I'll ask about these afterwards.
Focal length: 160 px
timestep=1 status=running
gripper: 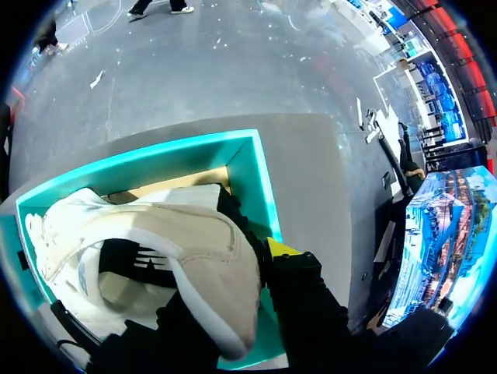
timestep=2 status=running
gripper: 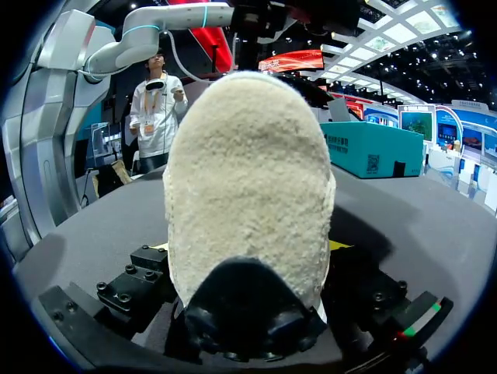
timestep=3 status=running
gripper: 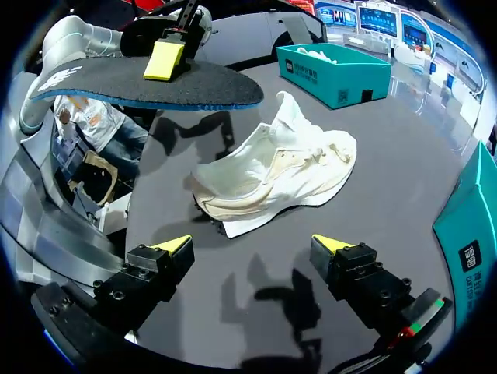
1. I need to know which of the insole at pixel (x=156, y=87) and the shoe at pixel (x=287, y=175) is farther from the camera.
the shoe
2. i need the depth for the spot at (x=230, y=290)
roughly 0.201m
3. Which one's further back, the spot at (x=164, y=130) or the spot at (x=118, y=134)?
the spot at (x=118, y=134)
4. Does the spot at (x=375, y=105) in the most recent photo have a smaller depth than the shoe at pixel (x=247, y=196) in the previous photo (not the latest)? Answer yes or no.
no
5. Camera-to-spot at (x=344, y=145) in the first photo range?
roughly 1.410m
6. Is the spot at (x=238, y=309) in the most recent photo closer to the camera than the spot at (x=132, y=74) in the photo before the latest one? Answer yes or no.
yes
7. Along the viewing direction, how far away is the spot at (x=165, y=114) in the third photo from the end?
roughly 0.660m
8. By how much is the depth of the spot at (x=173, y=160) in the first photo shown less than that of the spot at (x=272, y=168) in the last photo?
0.043m
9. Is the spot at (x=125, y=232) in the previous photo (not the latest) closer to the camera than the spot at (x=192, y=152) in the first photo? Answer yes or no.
no
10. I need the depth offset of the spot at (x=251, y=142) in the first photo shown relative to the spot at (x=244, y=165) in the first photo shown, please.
roughly -0.030m
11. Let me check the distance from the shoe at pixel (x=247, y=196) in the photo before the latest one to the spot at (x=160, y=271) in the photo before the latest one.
roughly 0.060m
